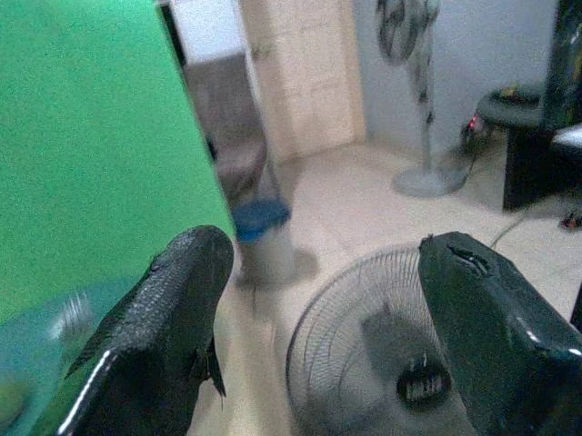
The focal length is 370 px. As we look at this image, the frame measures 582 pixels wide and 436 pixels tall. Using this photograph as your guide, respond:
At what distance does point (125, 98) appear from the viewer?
1.108ft

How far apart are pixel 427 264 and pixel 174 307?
0.215 ft

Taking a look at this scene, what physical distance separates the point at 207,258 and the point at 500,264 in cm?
6.3

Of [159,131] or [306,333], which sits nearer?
[159,131]

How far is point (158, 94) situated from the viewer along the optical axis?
1.137ft

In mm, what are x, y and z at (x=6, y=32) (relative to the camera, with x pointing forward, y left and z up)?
(292, 232, 151)

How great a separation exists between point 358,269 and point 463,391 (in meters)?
0.54

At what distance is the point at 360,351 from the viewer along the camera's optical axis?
0.64 metres

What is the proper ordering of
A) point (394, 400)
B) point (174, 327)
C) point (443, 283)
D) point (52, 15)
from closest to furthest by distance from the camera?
point (174, 327), point (443, 283), point (52, 15), point (394, 400)

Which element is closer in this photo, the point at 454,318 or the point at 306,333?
the point at 454,318

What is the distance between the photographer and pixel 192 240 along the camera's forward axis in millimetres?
87

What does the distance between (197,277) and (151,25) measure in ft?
1.07

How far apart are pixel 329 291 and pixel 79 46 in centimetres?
48.0

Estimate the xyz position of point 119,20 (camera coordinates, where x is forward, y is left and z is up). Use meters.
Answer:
(0.312, 0.152, 0.172)

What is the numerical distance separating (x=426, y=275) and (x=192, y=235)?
0.06m

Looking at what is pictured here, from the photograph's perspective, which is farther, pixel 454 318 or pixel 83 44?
pixel 83 44

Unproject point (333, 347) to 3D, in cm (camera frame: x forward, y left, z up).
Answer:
(64.1, -6.6, -22.2)

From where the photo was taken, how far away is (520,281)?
70 mm

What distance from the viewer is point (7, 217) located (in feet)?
1.13

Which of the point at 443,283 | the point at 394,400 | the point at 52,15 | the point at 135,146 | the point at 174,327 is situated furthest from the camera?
the point at 394,400

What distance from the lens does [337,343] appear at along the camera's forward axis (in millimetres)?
647

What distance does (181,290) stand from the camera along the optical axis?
0.225 ft

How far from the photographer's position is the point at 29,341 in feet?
1.00
